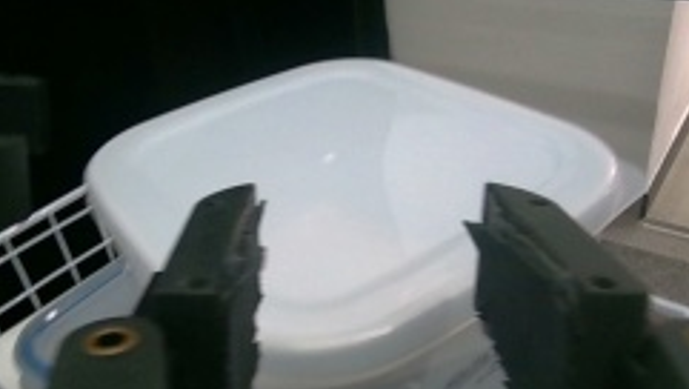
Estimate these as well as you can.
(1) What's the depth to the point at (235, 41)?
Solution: 5.0 feet
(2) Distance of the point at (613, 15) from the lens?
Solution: 4.7 feet
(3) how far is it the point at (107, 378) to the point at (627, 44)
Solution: 5.2 feet
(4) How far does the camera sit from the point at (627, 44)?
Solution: 4.8 feet
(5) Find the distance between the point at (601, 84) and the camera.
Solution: 5.0 feet
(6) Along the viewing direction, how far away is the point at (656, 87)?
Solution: 4.8 feet
